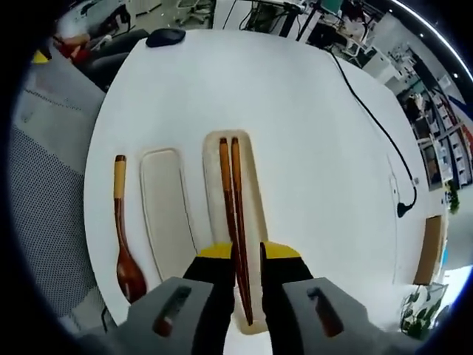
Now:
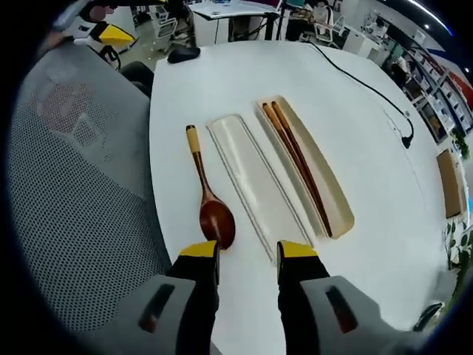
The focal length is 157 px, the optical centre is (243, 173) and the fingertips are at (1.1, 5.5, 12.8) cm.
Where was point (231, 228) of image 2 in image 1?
[143, 291]
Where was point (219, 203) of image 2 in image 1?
[134, 266]
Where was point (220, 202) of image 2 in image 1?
[136, 266]
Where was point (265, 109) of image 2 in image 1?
[220, 149]
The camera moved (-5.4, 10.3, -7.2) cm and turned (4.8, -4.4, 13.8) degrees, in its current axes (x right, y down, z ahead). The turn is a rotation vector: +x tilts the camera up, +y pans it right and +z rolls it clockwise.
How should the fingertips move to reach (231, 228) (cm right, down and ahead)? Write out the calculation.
In image 1: (143, 291)
Lens distortion: too large to triangulate
Depth by eye ≈ 16.7 cm
Right of the camera ≈ -1.4 cm
Down from the camera ≈ 6.0 cm
Offset = (right, down, depth) − fingertips = (-1.4, 6.0, 16.7) − (1.1, 5.5, 12.8) = (-2.5, 0.5, 3.9) cm
Between the fingers? no
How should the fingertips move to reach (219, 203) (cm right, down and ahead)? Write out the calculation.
In image 1: (134, 266)
Lens distortion: too large to triangulate
Depth by eye ≈ 18.3 cm
Right of the camera = (x − centre x) × depth / focal length = (219 − 243) × 18.3 / 157 = -2.8 cm
Down from the camera = (y − centre y) × depth / focal length = (203 − 173) × 18.3 / 157 = 3.5 cm
Offset = (right, down, depth) − fingertips = (-2.8, 3.5, 18.3) − (1.1, 5.5, 12.8) = (-3.9, -2.0, 5.5) cm
Between the fingers? no
